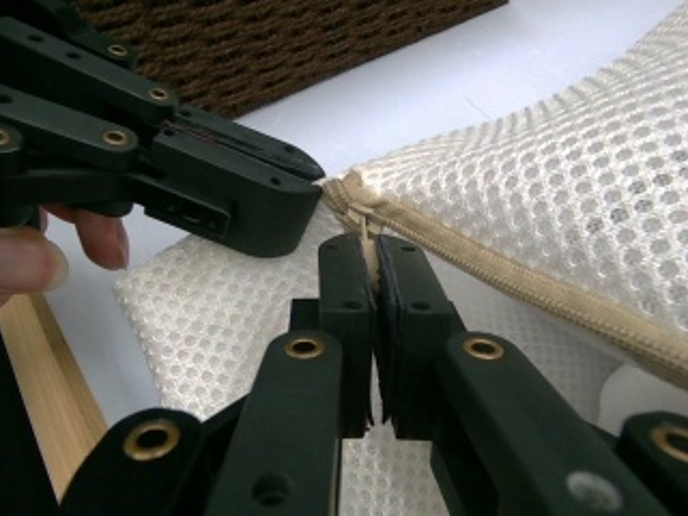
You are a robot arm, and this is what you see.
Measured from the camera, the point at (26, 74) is 12.4 centimeters away.
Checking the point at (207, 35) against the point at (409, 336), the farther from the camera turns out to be the point at (207, 35).
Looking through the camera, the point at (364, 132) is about 27.7 centimeters away.
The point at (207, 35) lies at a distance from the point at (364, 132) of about 10.3 centimeters.
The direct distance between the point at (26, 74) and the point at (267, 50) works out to 18.1 centimeters.
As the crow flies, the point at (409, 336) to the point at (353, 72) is 29.2 centimeters.
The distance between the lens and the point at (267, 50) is 28.4 centimeters.
